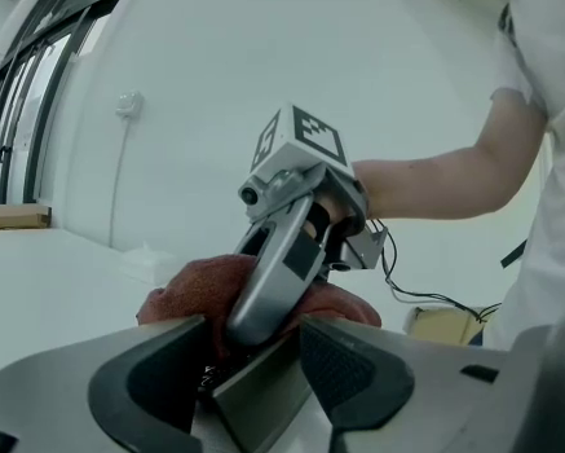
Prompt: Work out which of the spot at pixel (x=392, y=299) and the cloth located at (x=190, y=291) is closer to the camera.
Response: the cloth located at (x=190, y=291)

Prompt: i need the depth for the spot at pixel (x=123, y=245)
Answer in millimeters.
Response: 522 millimeters

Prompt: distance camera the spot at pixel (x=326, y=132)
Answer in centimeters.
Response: 16.6 centimeters

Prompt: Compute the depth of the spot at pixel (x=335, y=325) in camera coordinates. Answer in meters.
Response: 0.078 meters

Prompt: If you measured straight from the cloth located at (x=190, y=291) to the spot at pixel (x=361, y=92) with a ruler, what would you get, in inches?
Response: 27.3 inches

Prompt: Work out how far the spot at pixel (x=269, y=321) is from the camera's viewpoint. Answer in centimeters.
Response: 10.6 centimeters

